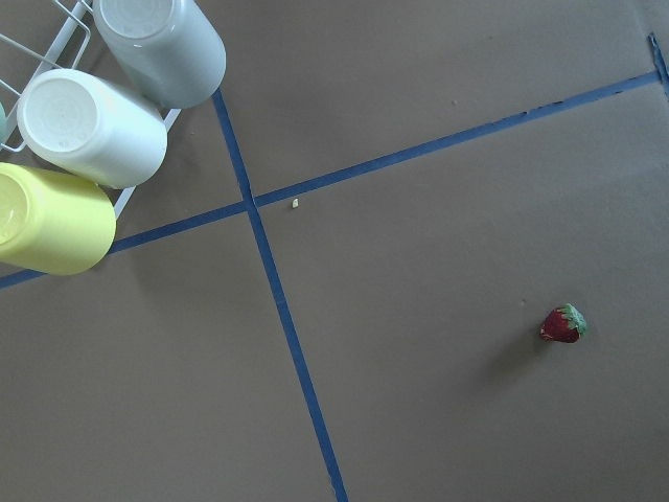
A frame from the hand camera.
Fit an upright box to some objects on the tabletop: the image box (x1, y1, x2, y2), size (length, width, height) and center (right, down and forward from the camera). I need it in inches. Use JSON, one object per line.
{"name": "red strawberry", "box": [539, 303, 587, 343], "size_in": [1.3, 1.2, 1.2], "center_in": [7.6, 2.4, 16.3]}

